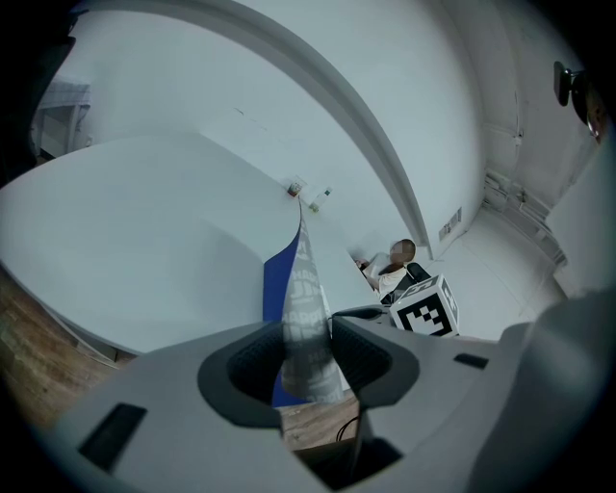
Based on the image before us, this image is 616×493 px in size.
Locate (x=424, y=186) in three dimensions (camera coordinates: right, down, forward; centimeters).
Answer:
(109.7, -58.0, 109.4)

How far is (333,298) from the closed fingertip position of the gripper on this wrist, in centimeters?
23.6

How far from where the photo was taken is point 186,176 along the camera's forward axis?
0.837 ft

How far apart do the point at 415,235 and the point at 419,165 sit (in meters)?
1.149

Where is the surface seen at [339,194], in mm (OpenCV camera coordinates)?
(247, -422, 1109)

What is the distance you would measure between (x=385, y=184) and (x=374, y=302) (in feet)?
3.607

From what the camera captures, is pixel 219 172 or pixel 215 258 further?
pixel 219 172

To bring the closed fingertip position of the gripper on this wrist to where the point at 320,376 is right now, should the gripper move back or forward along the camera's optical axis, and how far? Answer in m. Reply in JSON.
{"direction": "back", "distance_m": 0.018}

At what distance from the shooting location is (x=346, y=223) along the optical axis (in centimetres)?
131.8

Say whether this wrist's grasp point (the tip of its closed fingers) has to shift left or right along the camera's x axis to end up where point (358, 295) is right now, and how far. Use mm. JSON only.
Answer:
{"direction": "right", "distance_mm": 157}

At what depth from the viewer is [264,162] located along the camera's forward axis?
81.3 cm

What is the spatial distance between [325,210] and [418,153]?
2.949 ft

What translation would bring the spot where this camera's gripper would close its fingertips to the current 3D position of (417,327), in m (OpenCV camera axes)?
(0.103, 0.029, 0.007)

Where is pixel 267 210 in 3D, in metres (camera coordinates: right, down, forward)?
(-0.128, -0.117, 0.437)

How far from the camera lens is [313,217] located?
84.4cm

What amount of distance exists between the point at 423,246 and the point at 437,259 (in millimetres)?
720

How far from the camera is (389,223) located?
148.3cm

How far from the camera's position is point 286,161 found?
0.849m

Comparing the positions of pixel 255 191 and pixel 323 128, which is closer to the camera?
pixel 255 191

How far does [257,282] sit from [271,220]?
235 millimetres

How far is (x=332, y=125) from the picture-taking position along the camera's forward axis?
0.764m

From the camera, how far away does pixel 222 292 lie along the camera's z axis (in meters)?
0.152

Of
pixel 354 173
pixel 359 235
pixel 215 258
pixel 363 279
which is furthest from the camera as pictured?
pixel 359 235

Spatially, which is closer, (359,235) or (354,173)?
(354,173)

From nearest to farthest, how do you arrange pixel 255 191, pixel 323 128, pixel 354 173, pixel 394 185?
pixel 255 191 < pixel 323 128 < pixel 354 173 < pixel 394 185

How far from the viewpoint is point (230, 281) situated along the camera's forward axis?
0.561ft

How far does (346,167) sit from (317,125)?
1.172 ft
